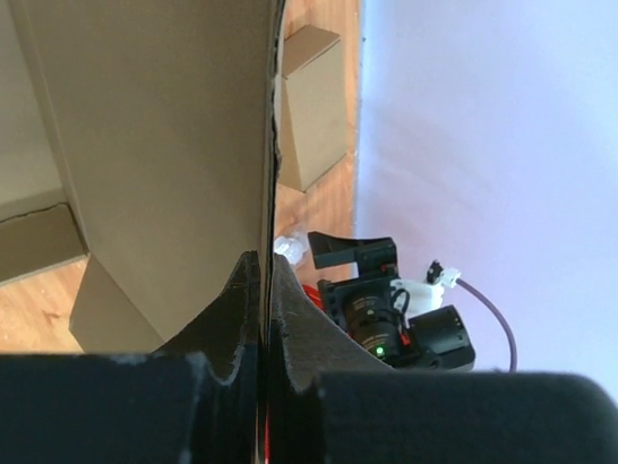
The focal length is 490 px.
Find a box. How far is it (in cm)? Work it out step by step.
Position in the image: (314, 91)
Edges: (312, 26), (312, 183)
Size in the image = 183 - 26 = 157 px
True size ≈ 19.3 cm
Distance = focal length × true size / size in the image = 490 × 19.3 / 157 = 60.2 cm
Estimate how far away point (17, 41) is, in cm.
30.3
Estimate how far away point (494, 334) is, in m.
0.843
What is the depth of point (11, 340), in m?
0.471
